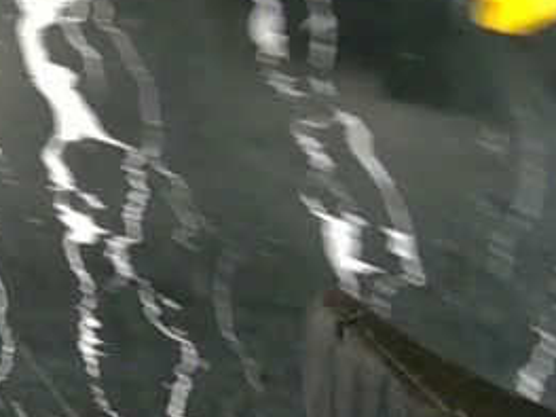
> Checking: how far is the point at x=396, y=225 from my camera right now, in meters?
0.210
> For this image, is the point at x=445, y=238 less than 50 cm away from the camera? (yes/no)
yes
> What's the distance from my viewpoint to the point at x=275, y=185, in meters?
0.210
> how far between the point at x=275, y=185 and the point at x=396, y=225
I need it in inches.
1.1
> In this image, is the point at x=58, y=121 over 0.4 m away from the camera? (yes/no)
no
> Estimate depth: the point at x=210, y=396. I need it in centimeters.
24.5
